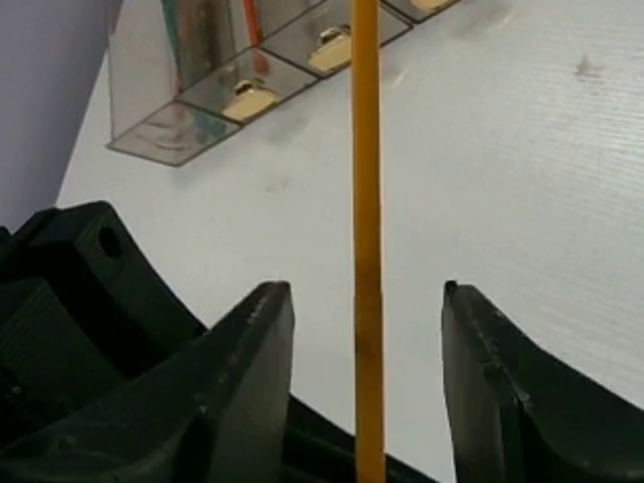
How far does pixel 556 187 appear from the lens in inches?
16.27

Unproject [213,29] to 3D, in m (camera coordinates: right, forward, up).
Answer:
(-0.086, 0.625, 0.169)

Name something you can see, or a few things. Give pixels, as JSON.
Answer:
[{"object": "orange chopstick", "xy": [364, 73]}]

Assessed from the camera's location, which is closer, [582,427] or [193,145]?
[582,427]

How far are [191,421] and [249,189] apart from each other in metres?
0.49

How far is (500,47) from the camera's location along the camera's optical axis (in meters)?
0.45

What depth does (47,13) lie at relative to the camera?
723 millimetres

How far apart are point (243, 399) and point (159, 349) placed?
80 mm

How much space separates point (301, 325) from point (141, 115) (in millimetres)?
211

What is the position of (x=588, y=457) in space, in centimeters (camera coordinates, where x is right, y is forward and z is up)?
(2.2, 6.5, -1.8)

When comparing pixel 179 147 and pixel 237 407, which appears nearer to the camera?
pixel 237 407

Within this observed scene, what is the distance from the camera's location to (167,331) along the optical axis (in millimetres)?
182

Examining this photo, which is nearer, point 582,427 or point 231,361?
point 582,427

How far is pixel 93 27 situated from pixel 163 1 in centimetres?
12.6

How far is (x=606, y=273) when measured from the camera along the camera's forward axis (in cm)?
38.8

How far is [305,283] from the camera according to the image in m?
0.52

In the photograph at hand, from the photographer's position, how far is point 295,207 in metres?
0.54

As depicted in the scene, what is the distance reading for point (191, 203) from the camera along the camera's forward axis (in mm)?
613
